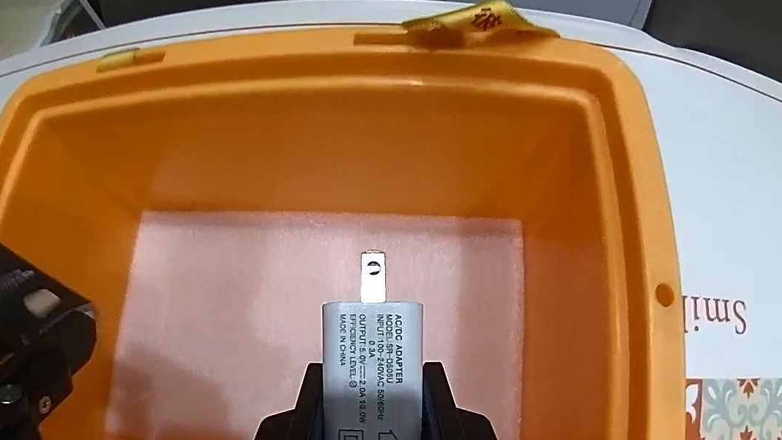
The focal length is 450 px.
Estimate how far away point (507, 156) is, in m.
0.195
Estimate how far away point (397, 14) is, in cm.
34.2
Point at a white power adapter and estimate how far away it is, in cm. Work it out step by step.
Position in the image: (373, 339)
Edges: (323, 376), (421, 376)
Size in pixels = 421 - 323 = 98 px
Real size ≈ 2.2 cm
Depth = focal length × real size / size in pixels = 450 × 2.2 / 98 = 10.1 cm
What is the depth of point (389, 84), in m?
0.160
